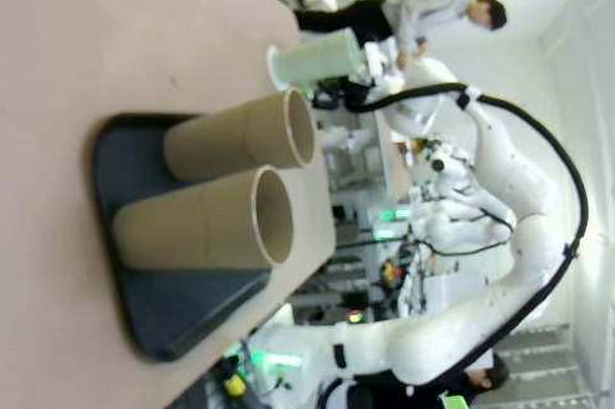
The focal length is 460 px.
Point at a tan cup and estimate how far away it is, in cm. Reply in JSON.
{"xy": [269, 129], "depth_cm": 43.5}
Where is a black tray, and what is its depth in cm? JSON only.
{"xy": [172, 307], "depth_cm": 49.5}
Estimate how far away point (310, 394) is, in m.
1.000
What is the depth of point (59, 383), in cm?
34.1
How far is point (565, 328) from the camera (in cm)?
459.5
